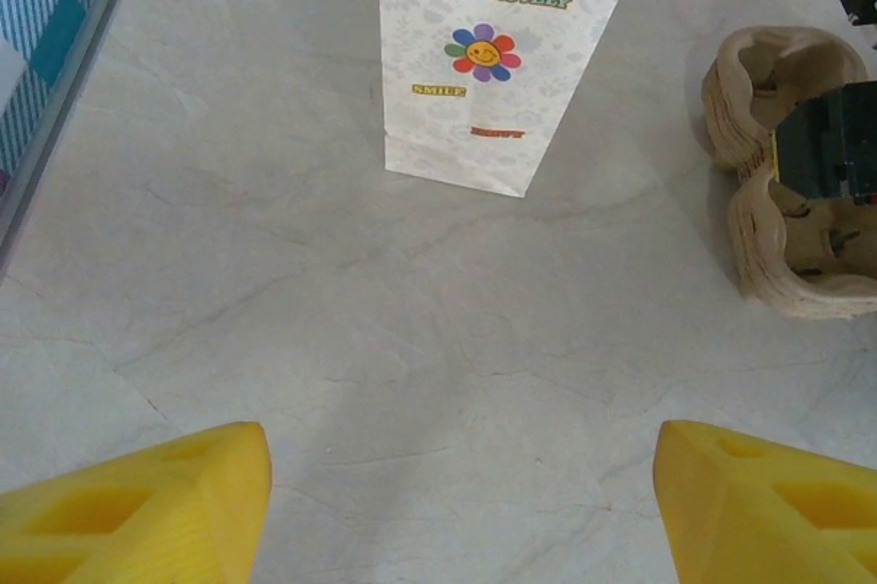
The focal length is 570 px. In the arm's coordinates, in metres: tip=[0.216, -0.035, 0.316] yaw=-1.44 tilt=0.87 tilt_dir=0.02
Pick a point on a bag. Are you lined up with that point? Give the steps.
Bag: at (502, 32)
Spot straight below the gripper: (402, 478)
Gap right in the picture ~ 0.038 m
Gap up in the picture ~ 0.206 m
Picture right, in the arm's axes = (cos(yaw), sin(yaw)) = (cos(-1.44), sin(-1.44)) = (0.130, -0.991)
Picture up, in the arm's axes = (-sin(yaw), cos(yaw)) = (0.991, 0.130)
Move = gap right * picture right + gap up * picture up = 0.038 * (0.130, -0.991) + 0.206 * (0.991, 0.130) = (0.209, -0.011) m
Target = tip + move = (0.216, -0.035) + (0.209, -0.011) = (0.425, -0.046) m
Length of the move = sqrt(0.209**2 + (-0.011)**2) = 0.209 m
Lined up (within 0.02 m)? 0.209 >= 0.02, so no
